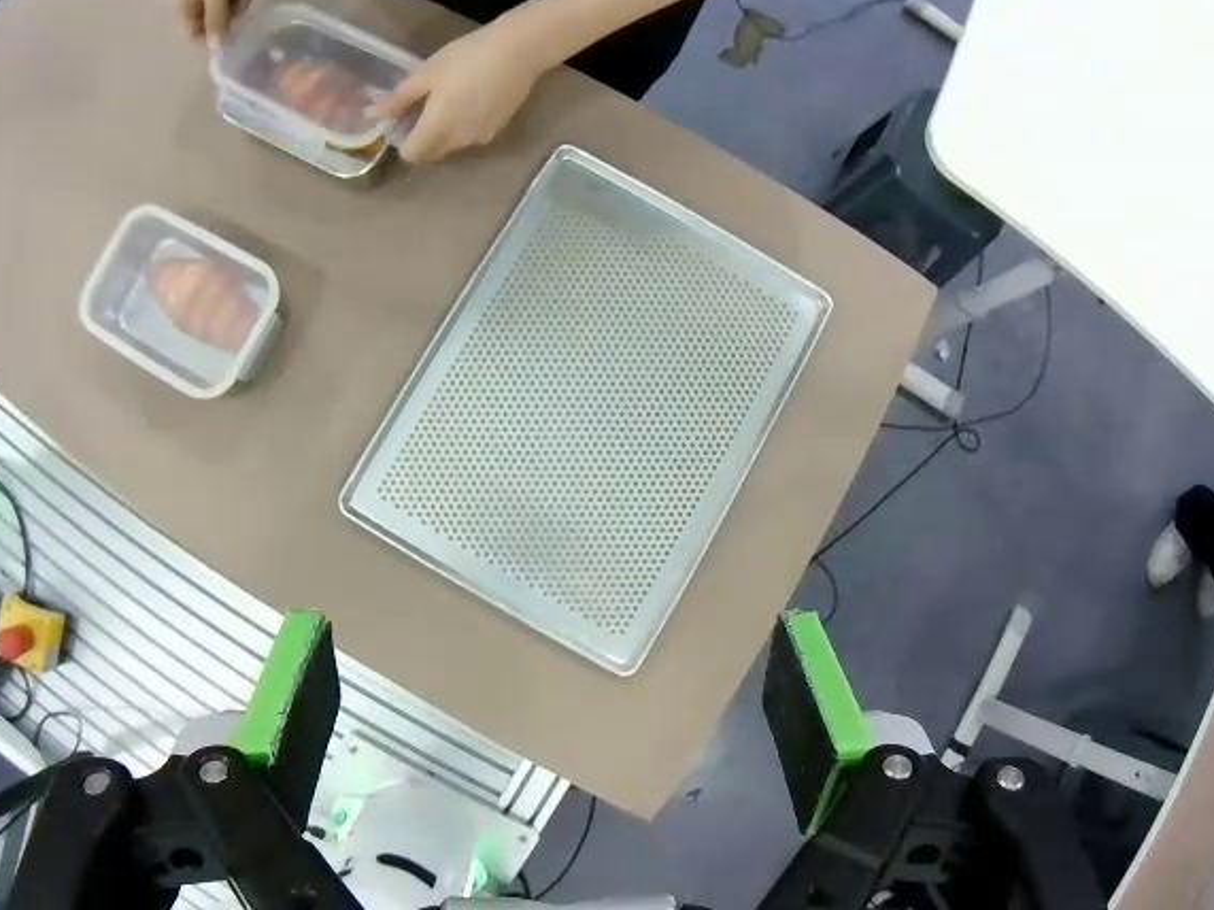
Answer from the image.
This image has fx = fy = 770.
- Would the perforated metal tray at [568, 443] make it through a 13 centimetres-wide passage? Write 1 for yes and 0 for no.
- 0
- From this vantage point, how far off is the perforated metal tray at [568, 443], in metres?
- I'd estimate 0.688 metres.
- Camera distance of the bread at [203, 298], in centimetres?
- I'd estimate 65.3 centimetres.
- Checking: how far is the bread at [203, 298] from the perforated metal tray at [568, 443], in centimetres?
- Somewhere around 36.3 centimetres.
